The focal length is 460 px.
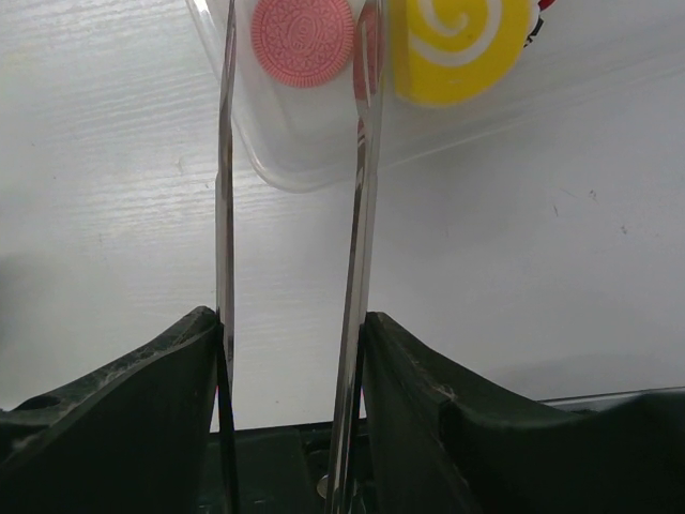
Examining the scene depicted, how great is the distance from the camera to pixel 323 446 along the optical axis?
0.321 meters

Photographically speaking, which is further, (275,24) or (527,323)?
(527,323)

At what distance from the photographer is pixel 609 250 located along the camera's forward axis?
266mm

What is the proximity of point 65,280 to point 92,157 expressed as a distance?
0.254ft

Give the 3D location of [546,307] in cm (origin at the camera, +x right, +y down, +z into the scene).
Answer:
(11.8, 3.0, 28.1)

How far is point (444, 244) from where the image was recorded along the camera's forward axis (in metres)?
0.258

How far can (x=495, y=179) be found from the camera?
0.795 ft

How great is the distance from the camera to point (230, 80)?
20.9 cm

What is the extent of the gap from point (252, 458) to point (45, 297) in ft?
0.567

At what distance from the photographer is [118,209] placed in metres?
0.235

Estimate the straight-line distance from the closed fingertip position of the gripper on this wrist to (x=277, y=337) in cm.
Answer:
13.7

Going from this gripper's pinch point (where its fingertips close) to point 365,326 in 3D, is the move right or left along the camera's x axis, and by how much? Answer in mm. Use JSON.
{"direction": "right", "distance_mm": 24}

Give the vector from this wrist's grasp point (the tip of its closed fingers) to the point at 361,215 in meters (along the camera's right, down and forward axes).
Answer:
(0.027, -0.039, 0.098)

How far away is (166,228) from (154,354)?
0.164 metres

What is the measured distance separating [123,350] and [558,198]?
264 mm

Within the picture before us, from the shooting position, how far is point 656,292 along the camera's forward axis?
28.1cm

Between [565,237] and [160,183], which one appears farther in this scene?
[565,237]

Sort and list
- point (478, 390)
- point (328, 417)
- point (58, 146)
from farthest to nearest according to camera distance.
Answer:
point (328, 417) → point (58, 146) → point (478, 390)

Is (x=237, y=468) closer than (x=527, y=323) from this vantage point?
No

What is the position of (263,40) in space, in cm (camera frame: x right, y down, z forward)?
(-3.5, -9.5, 19.9)

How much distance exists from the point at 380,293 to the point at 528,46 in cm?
14.2

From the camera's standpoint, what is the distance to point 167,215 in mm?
239

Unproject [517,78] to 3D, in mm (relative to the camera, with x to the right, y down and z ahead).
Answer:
(80, -82, 221)

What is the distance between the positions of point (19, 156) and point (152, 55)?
0.291ft

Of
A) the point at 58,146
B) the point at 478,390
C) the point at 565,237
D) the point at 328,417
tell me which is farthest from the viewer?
the point at 328,417

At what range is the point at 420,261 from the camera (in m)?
0.262

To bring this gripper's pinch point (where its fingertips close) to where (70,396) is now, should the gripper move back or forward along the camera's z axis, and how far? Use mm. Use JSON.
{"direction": "back", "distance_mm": 80}
